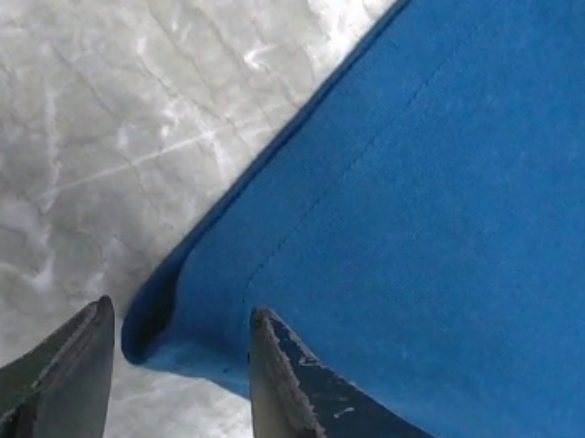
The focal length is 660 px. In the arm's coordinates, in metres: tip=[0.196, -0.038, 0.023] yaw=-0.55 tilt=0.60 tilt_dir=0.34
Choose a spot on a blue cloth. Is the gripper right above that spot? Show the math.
Blue cloth: pixel (496, 221)
Spot straight below the gripper: (157, 288)
Offset right in the image ≈ 0.103 m
Offset up in the image ≈ 0.004 m
Image right, in the arm's axes = (cos(yaw), sin(yaw)) = (cos(-0.55), sin(-0.55)) = (0.853, -0.523)
Image up, in the arm's axes = (-sin(yaw), cos(yaw)) = (0.523, 0.853)
Move = offset right × image right + offset up × image up = 0.103 × (0.853, -0.523) + 0.004 × (0.523, 0.853) = (0.090, -0.050) m
Goal = tip + move = (0.196, -0.038) + (0.090, -0.050) = (0.286, -0.088) m
Length of the move = √(0.090² + (-0.050)²) = 0.103 m
Lined up (within 0.02 m)? 0.103 ≥ 0.02, so no
